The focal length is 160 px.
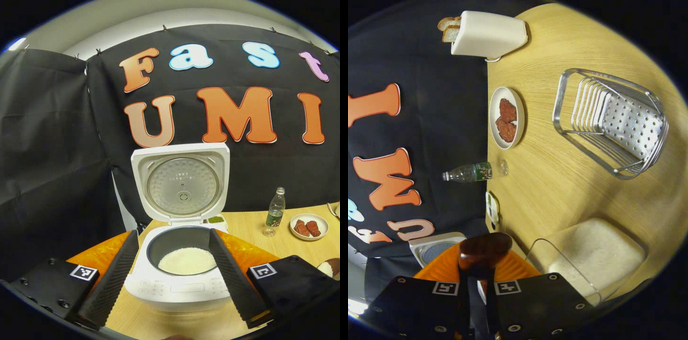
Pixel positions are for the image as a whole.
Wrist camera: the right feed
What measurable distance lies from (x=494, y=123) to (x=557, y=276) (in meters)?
0.53

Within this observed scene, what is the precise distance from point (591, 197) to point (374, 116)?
31.33 inches

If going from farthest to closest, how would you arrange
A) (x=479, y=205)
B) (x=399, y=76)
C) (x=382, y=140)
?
(x=479, y=205) > (x=382, y=140) > (x=399, y=76)

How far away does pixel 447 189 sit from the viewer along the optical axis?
0.73 metres

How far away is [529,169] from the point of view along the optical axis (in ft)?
1.41

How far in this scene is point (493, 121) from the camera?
511 millimetres

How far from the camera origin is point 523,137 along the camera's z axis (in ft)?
1.38

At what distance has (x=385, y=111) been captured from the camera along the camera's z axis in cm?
40.9

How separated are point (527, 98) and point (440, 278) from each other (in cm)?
40.8

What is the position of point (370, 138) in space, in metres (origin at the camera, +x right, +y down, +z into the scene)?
(-0.622, -0.171, 0.416)

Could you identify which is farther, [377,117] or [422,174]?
[422,174]

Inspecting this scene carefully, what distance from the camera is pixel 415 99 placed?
0.46 metres

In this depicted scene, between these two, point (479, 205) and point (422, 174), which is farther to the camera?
point (479, 205)

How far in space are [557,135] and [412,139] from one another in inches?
22.99

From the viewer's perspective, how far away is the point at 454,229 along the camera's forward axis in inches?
35.44

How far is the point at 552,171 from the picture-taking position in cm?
33.7

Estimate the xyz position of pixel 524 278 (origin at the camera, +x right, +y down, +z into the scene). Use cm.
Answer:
(1.0, 7.4, 7.1)

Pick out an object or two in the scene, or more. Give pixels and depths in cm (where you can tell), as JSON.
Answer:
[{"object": "chopstick holder", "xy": [610, 123]}, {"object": "wooden spoon", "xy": [484, 252], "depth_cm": 8.0}]
